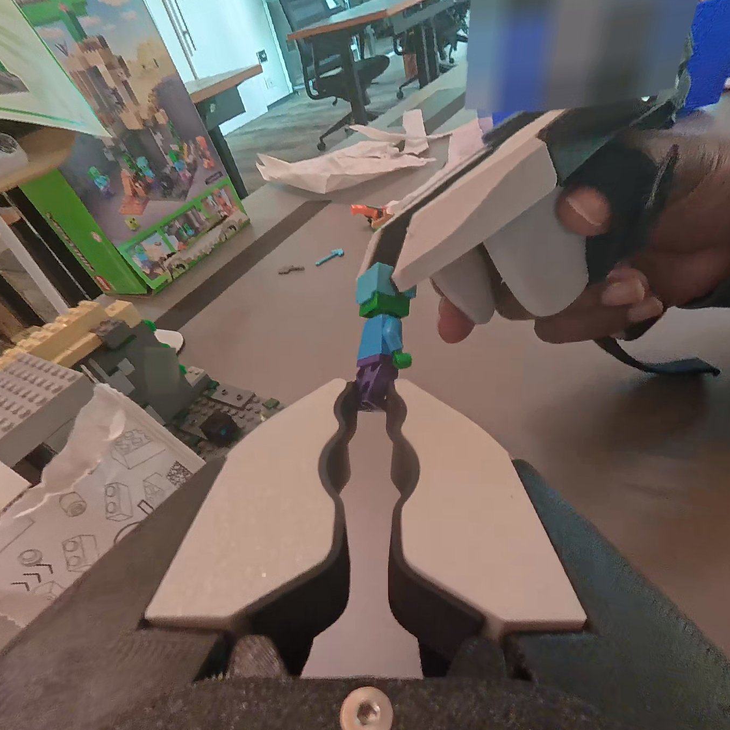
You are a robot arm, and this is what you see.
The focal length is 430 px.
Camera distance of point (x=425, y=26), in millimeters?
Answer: Looks like 3521 mm.
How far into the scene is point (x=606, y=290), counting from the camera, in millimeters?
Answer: About 179 mm.
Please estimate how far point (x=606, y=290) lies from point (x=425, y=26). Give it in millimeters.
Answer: About 4138 mm.
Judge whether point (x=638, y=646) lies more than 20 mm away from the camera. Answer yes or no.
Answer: yes
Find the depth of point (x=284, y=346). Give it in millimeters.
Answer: Looks like 367 mm.
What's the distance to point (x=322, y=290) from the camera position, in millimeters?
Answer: 427 mm.
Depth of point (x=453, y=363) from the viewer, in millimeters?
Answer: I'd estimate 298 mm.
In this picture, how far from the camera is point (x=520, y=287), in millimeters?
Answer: It's about 151 mm away.
